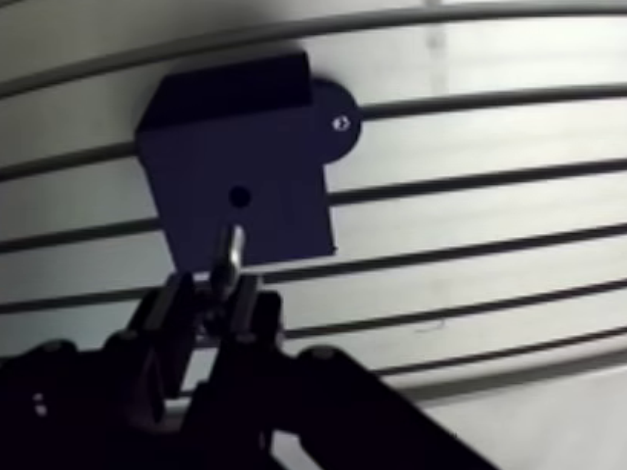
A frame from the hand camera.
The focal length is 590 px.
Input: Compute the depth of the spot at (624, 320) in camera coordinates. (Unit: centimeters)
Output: 40.3 centimeters.
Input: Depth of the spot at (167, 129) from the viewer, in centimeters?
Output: 22.9 centimeters.
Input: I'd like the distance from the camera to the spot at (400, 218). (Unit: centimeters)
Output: 34.3 centimeters.
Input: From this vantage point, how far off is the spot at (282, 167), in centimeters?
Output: 24.2 centimeters.
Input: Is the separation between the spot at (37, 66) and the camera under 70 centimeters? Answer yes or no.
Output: Yes.
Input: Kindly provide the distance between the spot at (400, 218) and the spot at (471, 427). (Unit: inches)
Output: 8.3 inches.
